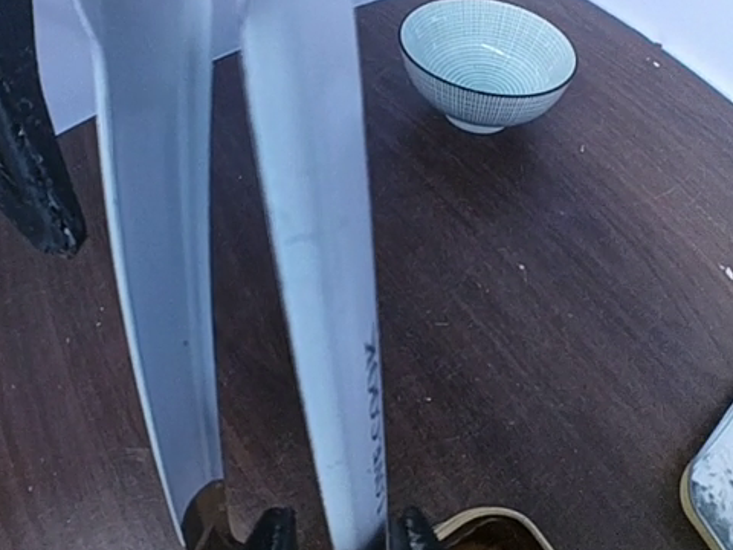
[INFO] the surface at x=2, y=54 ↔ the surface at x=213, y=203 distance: 22.5 cm.
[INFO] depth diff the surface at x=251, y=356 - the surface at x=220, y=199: -5.3 cm.
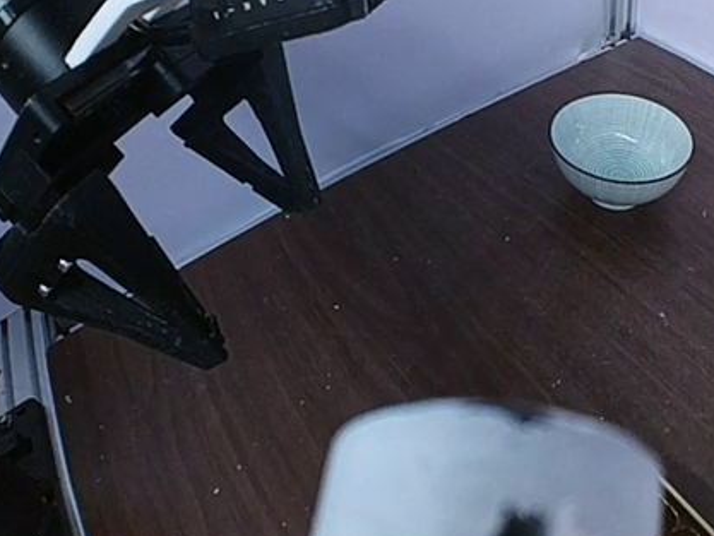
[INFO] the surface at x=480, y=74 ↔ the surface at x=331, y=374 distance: 36.4 cm.
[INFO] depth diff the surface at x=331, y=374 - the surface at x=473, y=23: -14.9 cm.
